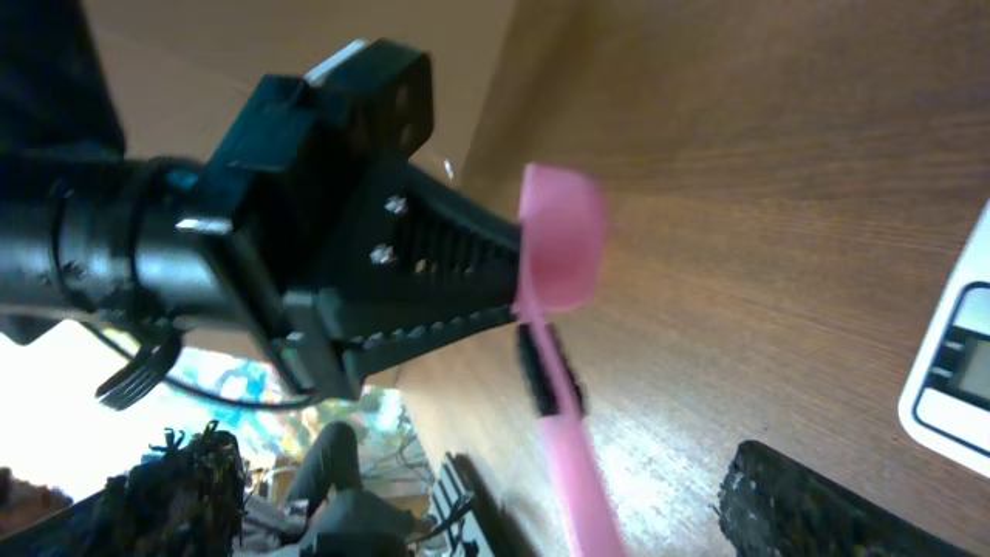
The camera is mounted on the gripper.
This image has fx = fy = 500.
- State whether the pink spoon appears left or right of the gripper.
- I'd say right.
- State whether the scale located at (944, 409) appears left or right of the gripper.
- I'd say right.
- In the image seen by the wrist camera, must the arm shift upward or downward to aim at the pink spoon?
- Up, toward the pink spoon.
